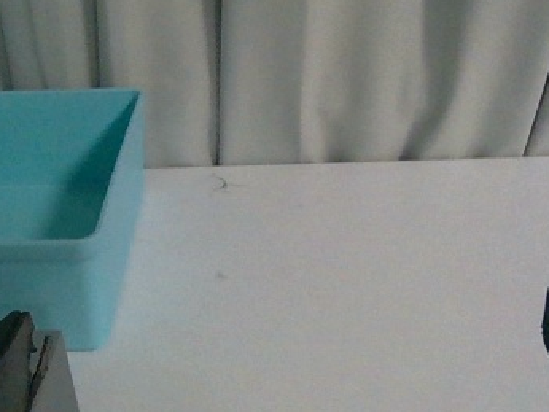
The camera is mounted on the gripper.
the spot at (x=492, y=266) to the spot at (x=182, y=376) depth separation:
4.4 inches
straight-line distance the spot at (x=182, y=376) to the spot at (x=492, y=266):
10.9 inches
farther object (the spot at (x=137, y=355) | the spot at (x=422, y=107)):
the spot at (x=422, y=107)
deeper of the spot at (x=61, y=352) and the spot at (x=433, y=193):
the spot at (x=433, y=193)
